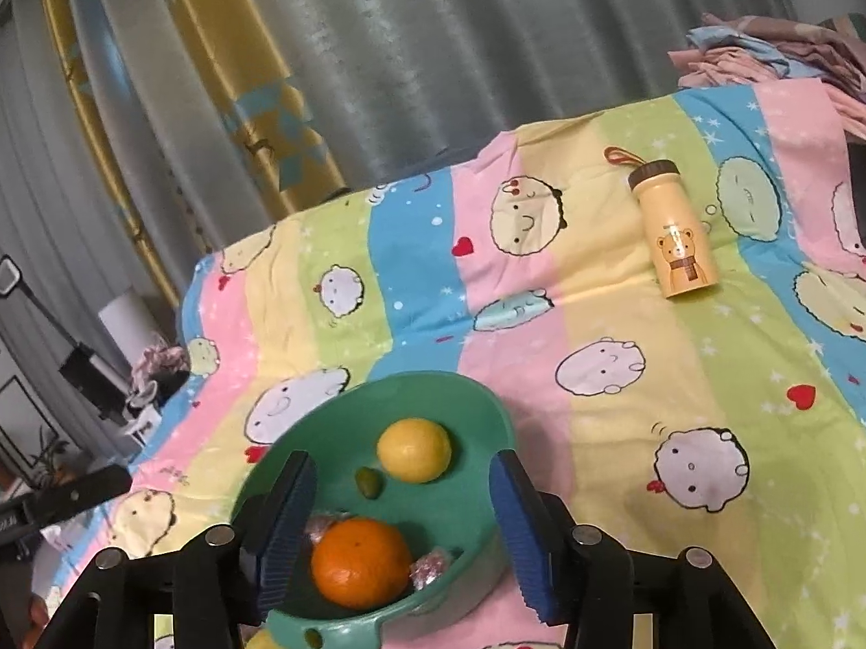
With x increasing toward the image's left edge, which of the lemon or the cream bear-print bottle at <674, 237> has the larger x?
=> the lemon
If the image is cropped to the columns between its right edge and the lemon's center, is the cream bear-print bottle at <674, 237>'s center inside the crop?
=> yes
